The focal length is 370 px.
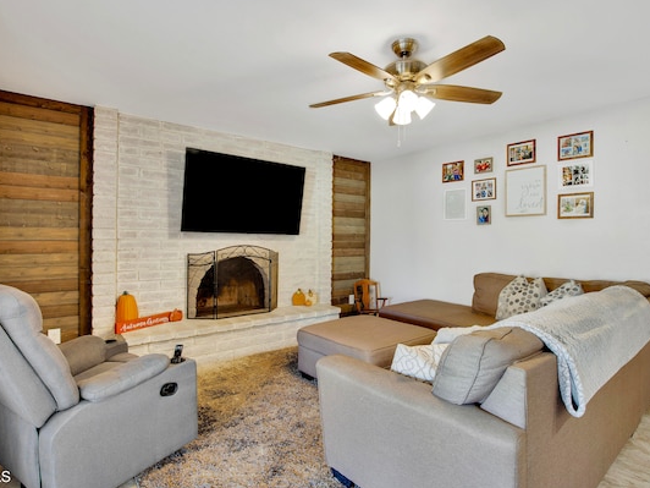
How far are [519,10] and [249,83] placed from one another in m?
1.77

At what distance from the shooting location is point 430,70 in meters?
2.04

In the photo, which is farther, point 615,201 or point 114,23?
point 615,201

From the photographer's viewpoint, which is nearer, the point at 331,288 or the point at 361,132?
the point at 361,132

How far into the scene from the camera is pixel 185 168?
3685 millimetres

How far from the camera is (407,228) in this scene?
4.91m

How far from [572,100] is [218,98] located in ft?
9.57

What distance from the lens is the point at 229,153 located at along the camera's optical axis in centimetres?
403

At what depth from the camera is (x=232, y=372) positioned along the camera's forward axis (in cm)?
329

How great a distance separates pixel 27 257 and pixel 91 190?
2.45 ft

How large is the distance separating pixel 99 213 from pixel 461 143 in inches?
151

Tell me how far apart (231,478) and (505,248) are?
11.0ft

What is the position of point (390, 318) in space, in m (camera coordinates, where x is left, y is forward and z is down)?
(-0.69, 3.92, 0.79)

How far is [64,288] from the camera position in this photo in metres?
3.17

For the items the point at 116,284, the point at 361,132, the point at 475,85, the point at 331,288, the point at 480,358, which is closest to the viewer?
the point at 480,358

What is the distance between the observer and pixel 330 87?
2.79 metres

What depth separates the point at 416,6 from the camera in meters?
1.85

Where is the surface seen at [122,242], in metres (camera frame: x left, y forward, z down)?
(1.89, 3.40, -0.01)

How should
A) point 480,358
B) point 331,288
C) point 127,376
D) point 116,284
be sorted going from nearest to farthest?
point 480,358 < point 127,376 < point 116,284 < point 331,288

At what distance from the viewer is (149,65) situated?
245cm

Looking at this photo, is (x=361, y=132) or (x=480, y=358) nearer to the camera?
(x=480, y=358)

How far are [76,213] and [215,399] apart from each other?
2.06m

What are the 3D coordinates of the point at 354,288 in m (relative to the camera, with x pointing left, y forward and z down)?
(-0.42, 5.26, 0.62)
